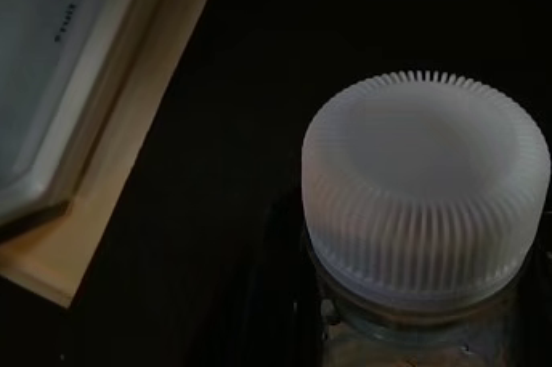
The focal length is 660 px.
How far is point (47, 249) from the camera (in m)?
0.621
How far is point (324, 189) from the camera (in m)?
0.070
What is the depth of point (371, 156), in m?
0.071
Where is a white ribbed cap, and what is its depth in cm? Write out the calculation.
Pixel: (427, 167)
Opposite edges: (302, 193), (544, 193)
Size in the image = 544 − 302 = 242 px
Physical size ≈ 2.7 cm
Depth = focal length × physical size ÷ size in the image = 660 × 2.7 ÷ 242 = 7.4 cm
